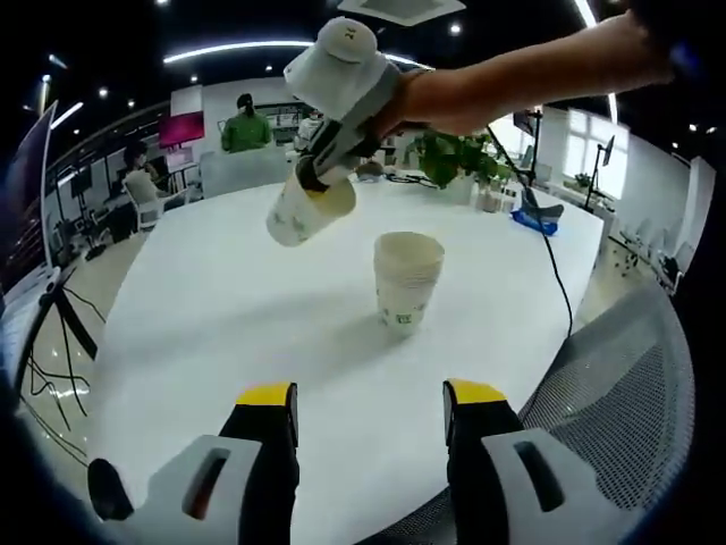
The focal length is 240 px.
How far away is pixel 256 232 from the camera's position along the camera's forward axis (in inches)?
21.55

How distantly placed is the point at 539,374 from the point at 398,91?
1.110 ft

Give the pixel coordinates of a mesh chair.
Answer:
[617, 385]

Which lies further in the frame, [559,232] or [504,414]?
[559,232]

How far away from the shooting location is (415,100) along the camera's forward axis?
14.5cm

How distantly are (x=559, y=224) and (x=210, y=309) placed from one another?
1186 millimetres

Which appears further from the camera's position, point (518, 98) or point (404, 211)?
point (404, 211)

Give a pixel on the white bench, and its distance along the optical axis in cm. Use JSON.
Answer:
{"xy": [227, 341], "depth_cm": 26.3}

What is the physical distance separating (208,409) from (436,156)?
88.4 centimetres

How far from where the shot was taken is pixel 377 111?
15.4cm

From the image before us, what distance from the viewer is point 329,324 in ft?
1.00

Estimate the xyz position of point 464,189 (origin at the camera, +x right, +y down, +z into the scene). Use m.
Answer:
(0.352, -0.316, 0.812)

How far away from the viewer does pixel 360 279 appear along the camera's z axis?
390 millimetres

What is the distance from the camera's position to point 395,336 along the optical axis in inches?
11.43

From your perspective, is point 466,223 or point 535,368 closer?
point 535,368

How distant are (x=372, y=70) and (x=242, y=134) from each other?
7.740 feet

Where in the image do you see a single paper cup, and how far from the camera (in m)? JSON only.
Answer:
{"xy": [307, 214], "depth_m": 0.214}

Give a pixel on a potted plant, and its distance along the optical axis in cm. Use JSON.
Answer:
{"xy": [459, 158], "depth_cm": 71.7}

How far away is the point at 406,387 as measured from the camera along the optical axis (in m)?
0.23

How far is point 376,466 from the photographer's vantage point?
158 mm

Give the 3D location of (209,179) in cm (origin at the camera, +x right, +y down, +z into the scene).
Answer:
(-74.2, -43.0, 86.2)
